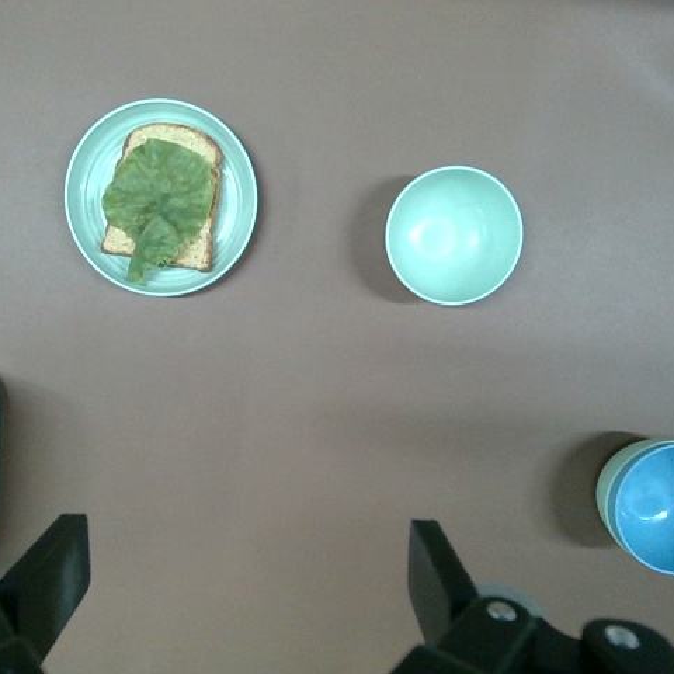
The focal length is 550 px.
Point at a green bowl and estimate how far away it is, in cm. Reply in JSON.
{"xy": [455, 221], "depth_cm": 57.2}
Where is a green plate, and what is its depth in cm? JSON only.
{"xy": [90, 172], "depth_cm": 56.9}
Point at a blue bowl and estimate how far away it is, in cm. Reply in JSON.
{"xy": [667, 499], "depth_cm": 59.2}
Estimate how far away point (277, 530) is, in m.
0.62
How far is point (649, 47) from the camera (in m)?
0.56
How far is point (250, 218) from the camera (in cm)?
56.3
